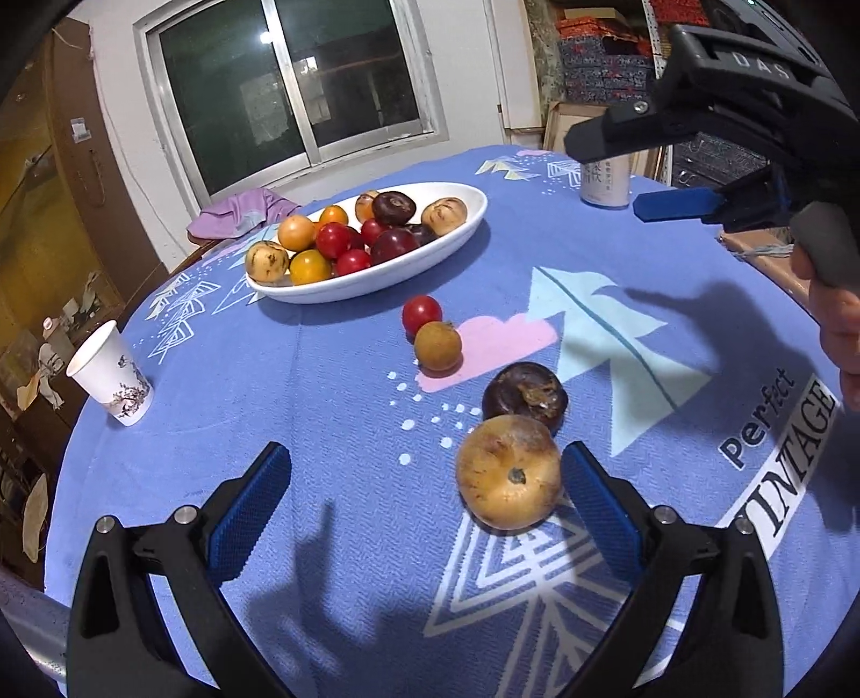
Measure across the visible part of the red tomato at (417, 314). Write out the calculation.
True size: about 2.6 cm
Endpoints: (402, 326), (437, 301)
Size in the image = sqrt((437 - 402)^2 + (326 - 301)^2) = 43 px
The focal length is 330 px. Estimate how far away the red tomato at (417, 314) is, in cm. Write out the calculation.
Depth = focal length * true size / size in the image = 330 * 2.6 / 43 = 20.0 cm
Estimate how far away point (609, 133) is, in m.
0.09
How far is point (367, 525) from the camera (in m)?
0.13
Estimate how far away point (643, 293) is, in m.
0.21
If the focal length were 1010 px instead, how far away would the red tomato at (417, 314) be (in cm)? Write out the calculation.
Depth = focal length * true size / size in the image = 1010 * 2.6 / 43 = 61.1 cm
